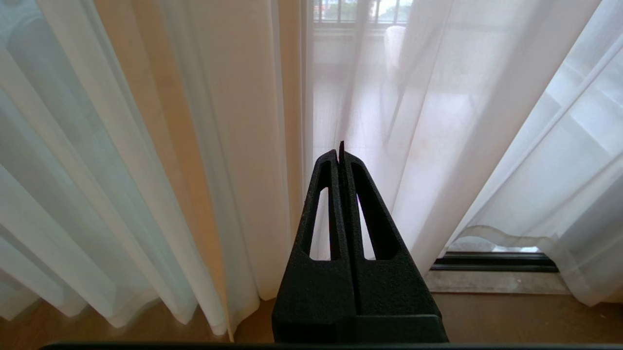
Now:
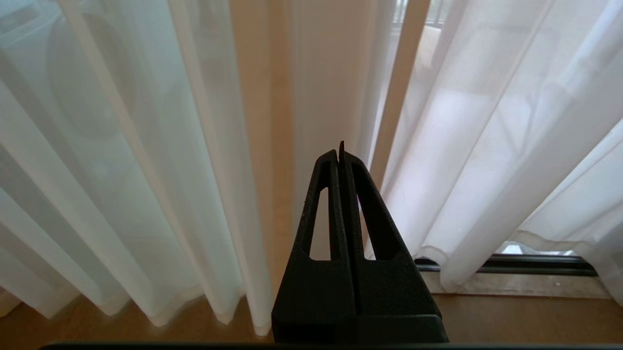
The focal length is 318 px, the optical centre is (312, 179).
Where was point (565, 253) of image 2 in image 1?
[530, 249]
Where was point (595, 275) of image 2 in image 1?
[556, 271]
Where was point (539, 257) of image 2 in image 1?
[503, 254]
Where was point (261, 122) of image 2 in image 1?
[159, 123]
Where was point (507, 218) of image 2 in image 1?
[449, 216]
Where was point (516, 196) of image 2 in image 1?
[455, 193]
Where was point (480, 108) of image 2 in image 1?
[407, 105]
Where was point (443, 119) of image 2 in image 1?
[373, 117]
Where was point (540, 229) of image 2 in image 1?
[500, 224]
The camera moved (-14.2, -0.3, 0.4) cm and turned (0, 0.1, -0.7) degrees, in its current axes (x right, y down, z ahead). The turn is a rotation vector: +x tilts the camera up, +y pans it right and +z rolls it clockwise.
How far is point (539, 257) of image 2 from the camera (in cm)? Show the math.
In image 1: (503, 254)
Lens distortion: small
Corrected for the turn = (503, 254) rotated by (0, -0.1, 0.7) degrees = (501, 256)
Shift in x = 501 - 539 = -38 px
Pixels from centre = 501 - 312 = 189 px
Depth = (focal length * move right - pixels from centre * move ahead) / shift = (318 * (-14.2) - 189 * 0.4) / (-38) = (-4515.6 - 75.6) / (-38) = -4591.2 / (-38) = 120.8 cm
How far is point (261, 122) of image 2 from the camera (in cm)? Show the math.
In image 1: (159, 123)
Lens distortion: small
Corrected for the turn = (159, 123) rotated by (0, -0.1, 0.7) degrees = (159, 121)
Shift in x = 159 - 261 = -102 px
Pixels from centre = 159 - 312 = -153 px
Depth = (focal length * move right - pixels from centre * move ahead) / shift = (318 * (-14.2) - (-153) * 0.4) / (-102) = (-4515.6 - (-61.2)) / (-102) = -4454.4 / (-102) = 43.7 cm
